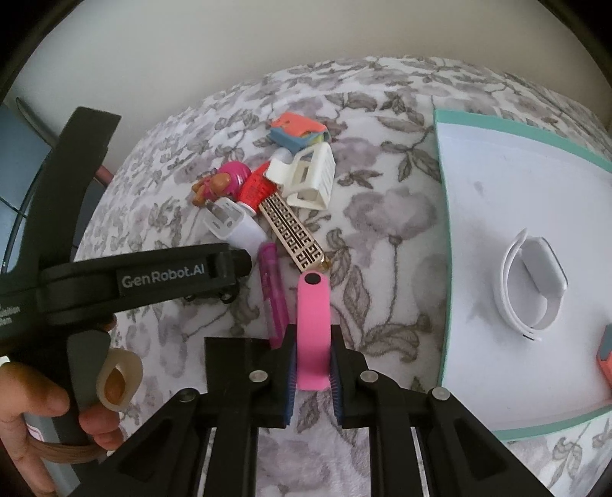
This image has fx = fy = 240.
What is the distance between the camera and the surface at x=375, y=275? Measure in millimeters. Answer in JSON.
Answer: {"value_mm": 149}
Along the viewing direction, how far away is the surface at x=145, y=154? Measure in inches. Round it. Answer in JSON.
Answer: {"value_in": 18}
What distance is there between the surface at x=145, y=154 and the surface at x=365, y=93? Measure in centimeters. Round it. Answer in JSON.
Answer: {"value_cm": 56}
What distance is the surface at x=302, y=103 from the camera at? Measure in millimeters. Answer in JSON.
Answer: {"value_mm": 245}
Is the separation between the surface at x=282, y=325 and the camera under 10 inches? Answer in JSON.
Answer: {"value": true}
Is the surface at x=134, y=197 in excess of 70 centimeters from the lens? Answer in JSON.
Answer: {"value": false}
